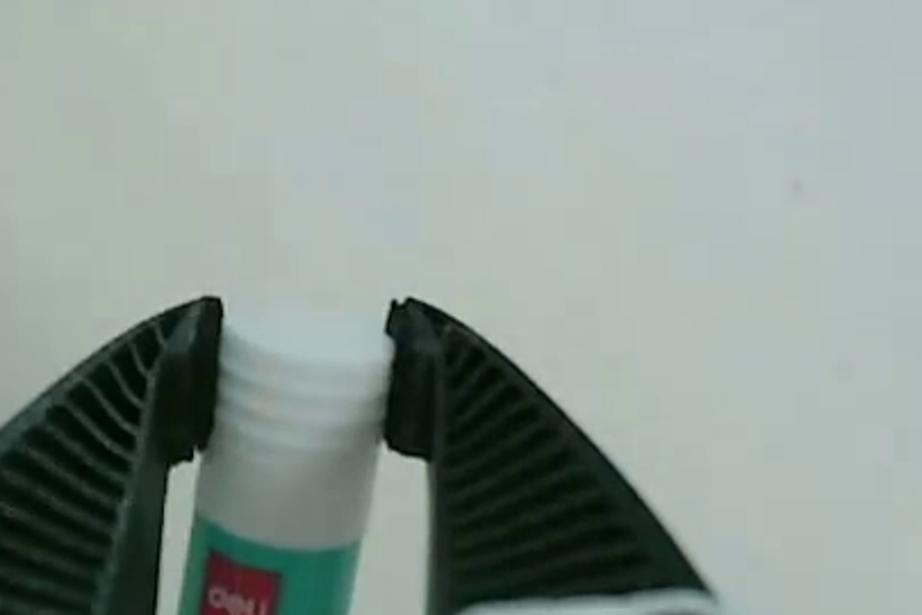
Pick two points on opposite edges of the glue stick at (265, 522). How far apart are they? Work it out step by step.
True size ≈ 2.2 cm
Edge pixels: (193, 510), (362, 538)
Size in the image = √((362 - 193)² + (538 - 510)²) = 171 px
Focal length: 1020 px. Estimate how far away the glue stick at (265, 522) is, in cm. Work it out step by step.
Distance = focal length × true size / size in the image = 1020 × 2.2 / 171 = 13.1 cm
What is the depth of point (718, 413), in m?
0.304
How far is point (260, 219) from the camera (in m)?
0.324
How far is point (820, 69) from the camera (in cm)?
33.3
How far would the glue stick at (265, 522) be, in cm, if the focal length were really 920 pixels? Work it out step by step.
Distance = focal length × true size / size in the image = 920 × 2.2 / 171 = 11.8 cm
